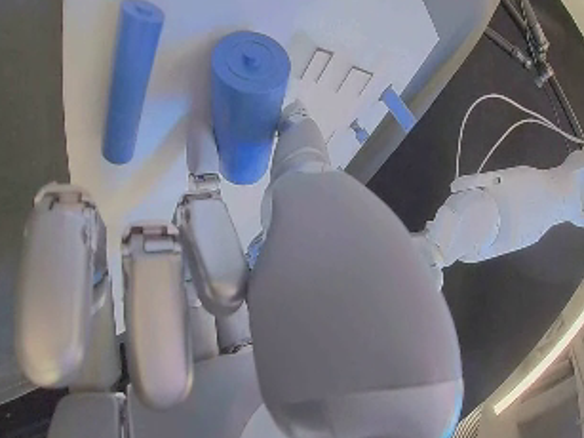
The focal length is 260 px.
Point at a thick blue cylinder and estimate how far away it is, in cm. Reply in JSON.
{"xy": [139, 19], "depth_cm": 6.4}
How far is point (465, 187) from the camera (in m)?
0.329
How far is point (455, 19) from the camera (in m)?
0.269
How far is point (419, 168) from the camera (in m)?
0.640
